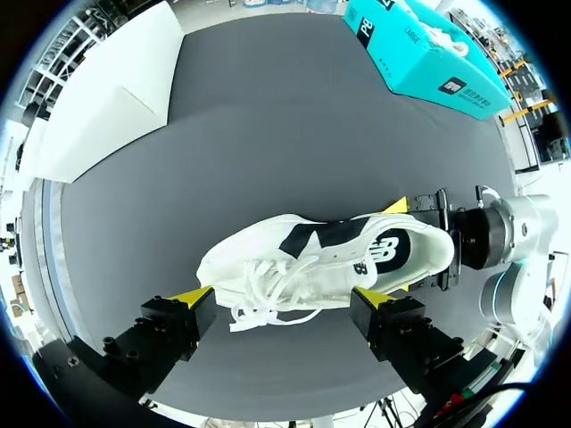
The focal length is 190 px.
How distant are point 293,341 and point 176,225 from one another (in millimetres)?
251

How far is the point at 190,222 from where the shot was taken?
0.246 m

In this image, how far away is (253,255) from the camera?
192 mm

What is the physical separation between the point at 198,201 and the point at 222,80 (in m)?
0.211

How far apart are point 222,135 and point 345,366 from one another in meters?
0.439

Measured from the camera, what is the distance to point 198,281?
0.246 m

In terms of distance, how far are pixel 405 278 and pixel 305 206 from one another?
0.156 m

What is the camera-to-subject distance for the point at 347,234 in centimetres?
16.9

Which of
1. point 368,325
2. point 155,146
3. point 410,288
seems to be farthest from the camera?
point 155,146

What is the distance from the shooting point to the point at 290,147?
0.247 meters

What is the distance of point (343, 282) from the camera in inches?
6.49

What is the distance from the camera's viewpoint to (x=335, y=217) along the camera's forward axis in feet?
0.813

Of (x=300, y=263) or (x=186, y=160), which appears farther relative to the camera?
(x=186, y=160)

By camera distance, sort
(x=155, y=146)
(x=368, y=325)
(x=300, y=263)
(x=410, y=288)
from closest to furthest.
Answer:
1. (x=368, y=325)
2. (x=300, y=263)
3. (x=410, y=288)
4. (x=155, y=146)

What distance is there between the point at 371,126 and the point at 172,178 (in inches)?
12.52

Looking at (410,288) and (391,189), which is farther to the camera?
(391,189)

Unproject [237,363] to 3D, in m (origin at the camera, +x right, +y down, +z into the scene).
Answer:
(-0.080, 0.249, 0.247)

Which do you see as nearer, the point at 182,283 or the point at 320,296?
the point at 320,296

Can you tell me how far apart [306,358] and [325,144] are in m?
0.338

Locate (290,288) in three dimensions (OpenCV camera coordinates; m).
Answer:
(0.006, 0.065, 0.166)

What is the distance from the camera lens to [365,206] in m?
0.249

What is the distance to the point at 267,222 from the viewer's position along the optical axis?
23.5cm

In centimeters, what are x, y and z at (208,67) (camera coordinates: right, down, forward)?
(-14.0, -28.1, 24.4)
